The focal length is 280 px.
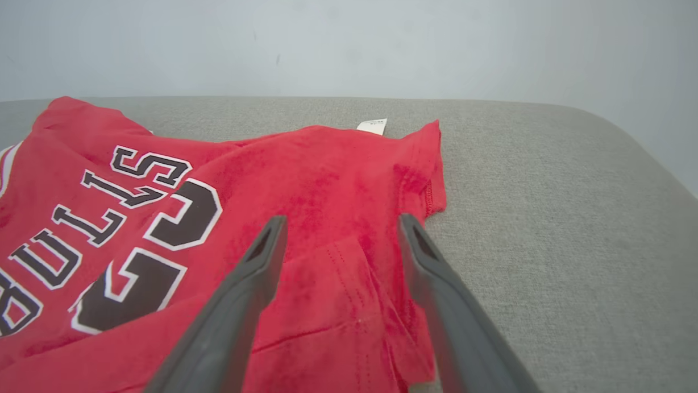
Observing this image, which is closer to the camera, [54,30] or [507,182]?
[507,182]

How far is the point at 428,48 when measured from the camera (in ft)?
1.49

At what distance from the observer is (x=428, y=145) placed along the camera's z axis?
0.22 metres

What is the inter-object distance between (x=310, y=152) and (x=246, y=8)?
1.194ft

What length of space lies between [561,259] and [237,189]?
0.22 m

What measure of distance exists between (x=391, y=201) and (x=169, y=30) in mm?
525

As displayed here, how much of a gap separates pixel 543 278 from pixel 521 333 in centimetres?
4.1

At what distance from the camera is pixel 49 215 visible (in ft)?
0.66

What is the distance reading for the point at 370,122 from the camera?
0.29 metres

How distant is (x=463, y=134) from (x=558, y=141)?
0.318 ft

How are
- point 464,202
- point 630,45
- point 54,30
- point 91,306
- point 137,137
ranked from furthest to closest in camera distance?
point 54,30, point 630,45, point 137,137, point 464,202, point 91,306

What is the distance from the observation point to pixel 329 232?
0.18 metres

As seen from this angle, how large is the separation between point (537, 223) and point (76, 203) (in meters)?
0.34

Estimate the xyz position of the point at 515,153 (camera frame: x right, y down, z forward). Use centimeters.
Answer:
(15.6, -4.0, 25.9)

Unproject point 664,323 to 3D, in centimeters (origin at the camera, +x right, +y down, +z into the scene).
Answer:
(17.7, 7.1, 14.0)

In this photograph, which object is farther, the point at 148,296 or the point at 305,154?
the point at 305,154

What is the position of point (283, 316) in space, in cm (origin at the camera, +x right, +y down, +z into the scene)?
(-3.3, 6.0, 13.6)

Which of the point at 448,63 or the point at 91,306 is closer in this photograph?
the point at 91,306

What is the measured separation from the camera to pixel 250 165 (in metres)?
0.20

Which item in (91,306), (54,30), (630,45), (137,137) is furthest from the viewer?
(54,30)

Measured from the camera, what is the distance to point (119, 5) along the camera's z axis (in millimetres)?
467

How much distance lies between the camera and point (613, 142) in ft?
0.94

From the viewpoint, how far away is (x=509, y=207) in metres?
0.21
